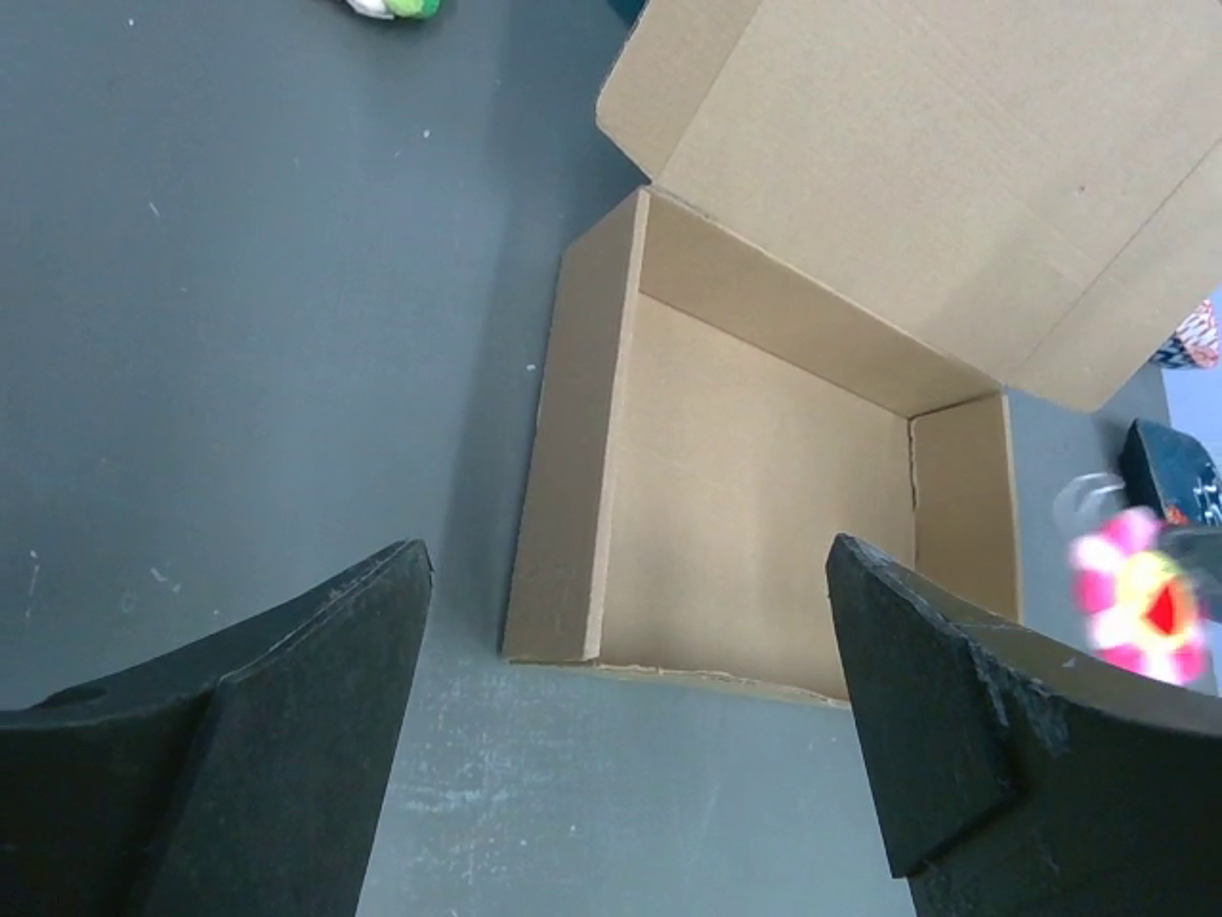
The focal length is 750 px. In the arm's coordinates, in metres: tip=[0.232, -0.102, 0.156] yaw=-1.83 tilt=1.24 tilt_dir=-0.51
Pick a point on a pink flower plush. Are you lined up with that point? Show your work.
Pink flower plush: at (1135, 593)
Where the gripper would land if lowered vertically: (393, 609)
Error right in the image ≈ 0.248 m
Error up in the image ≈ 0.009 m
Image right, in the arm's axes = (cos(yaw), sin(yaw)) = (cos(-1.83), sin(-1.83)) = (-0.256, -0.967)
Image up, in the arm's axes = (-sin(yaw), cos(yaw)) = (0.967, -0.256)
Move = error right × image right + error up × image up = 0.248 × (-0.256, -0.967) + 0.009 × (0.967, -0.256) = (-0.055, -0.242) m
Goal = tip + move = (0.232, -0.102) + (-0.055, -0.242) = (0.177, -0.344) m
Length of the move = √((-0.055)² + (-0.242)²) = 0.248 m
Lined up (within 0.02 m)? 0.248 ≥ 0.02, so no
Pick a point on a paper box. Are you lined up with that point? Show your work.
Paper box: at (919, 209)
Where the gripper would land if lowered vertically: (393, 609)
Error right in the image ≈ 0.186 m
Error up in the image ≈ 0.179 m
Image right, in the arm's axes = (cos(yaw), sin(yaw)) = (cos(-1.83), sin(-1.83)) = (-0.256, -0.967)
Image up, in the arm's axes = (-sin(yaw), cos(yaw)) = (0.967, -0.256)
Move = error right × image right + error up × image up = 0.186 × (-0.256, -0.967) + 0.179 × (0.967, -0.256) = (0.125, -0.226) m
Goal = tip + move = (0.232, -0.102) + (0.125, -0.226) = (0.357, -0.328) m
Length of the move = √(0.125² + (-0.226)²) = 0.258 m
Lined up (within 0.02 m)? 0.258 ≥ 0.02, so no
